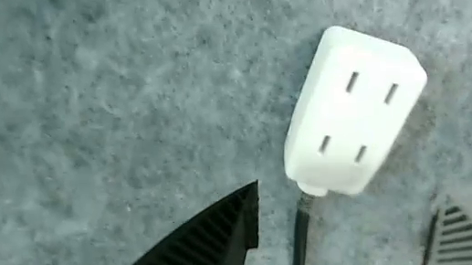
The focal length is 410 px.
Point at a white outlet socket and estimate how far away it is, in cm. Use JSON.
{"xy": [354, 112], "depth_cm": 12.3}
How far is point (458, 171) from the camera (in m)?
0.156
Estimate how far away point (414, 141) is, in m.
0.149
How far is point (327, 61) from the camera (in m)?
0.117
